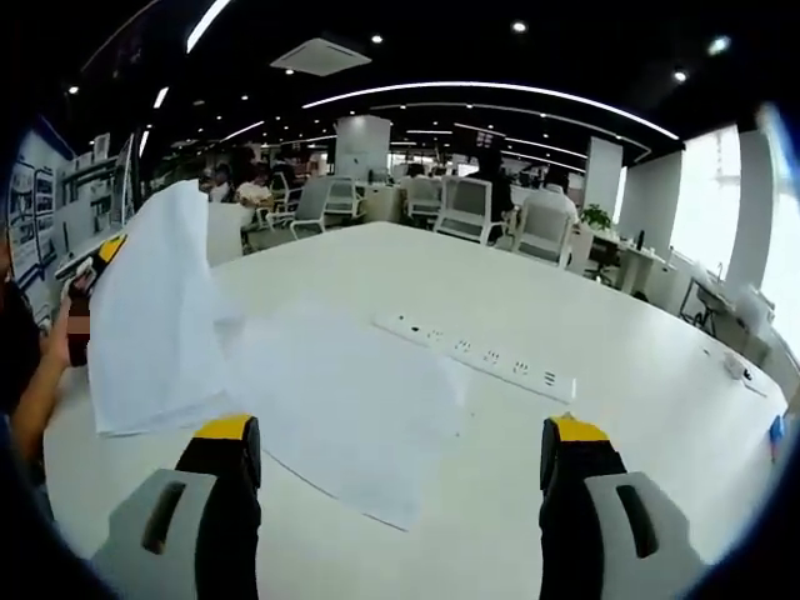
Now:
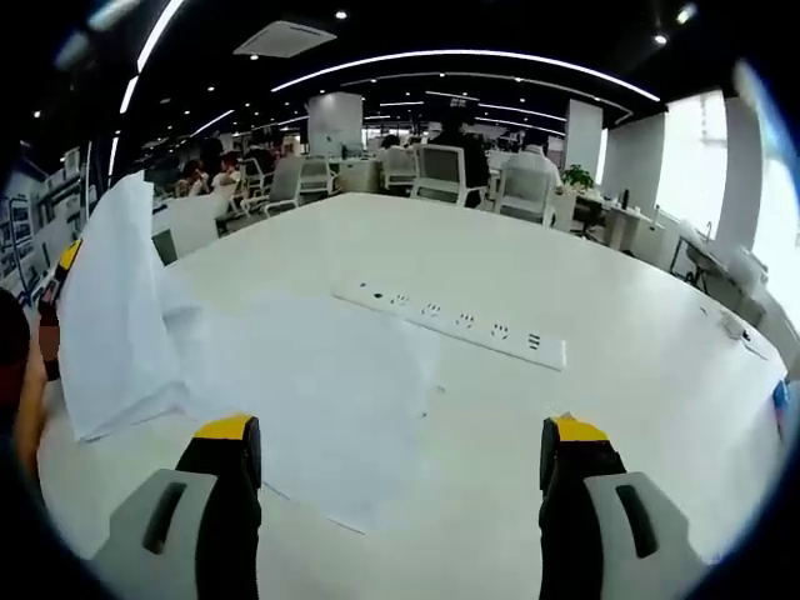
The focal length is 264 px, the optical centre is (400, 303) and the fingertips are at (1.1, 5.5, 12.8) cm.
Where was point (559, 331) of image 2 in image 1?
[572, 370]
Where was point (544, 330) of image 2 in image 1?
[559, 370]
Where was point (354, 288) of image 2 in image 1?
[392, 319]
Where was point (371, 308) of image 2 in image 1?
[407, 338]
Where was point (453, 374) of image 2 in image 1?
[480, 403]
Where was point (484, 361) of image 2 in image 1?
[506, 394]
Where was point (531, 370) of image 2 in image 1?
[545, 403]
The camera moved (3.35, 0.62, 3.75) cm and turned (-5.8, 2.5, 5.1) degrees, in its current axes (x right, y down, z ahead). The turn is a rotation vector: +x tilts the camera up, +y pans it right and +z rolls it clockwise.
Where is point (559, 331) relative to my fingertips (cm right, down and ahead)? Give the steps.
In image 1: (572, 370)
Lens distortion: too large to triangulate
Depth by eye ≈ 28.4 cm
Right of the camera ≈ 19.8 cm
Down from the camera ≈ 3.5 cm
Offset = (right, down, depth) - fingertips = (19.8, 3.5, 28.4) - (1.1, 5.5, 12.8) = (18.7, -2.0, 15.6) cm
Would the fingertips close on that exact spot? no
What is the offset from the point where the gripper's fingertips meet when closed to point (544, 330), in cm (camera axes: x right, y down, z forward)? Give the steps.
In image 1: (559, 370)
Lens distortion: too large to triangulate
Depth by eye ≈ 28.6 cm
Right of the camera ≈ 17.5 cm
Down from the camera ≈ 3.3 cm
Offset = (right, down, depth) - fingertips = (17.5, 3.3, 28.6) - (1.1, 5.5, 12.8) = (16.4, -2.2, 15.8) cm
Would the fingertips close on that exact spot? no
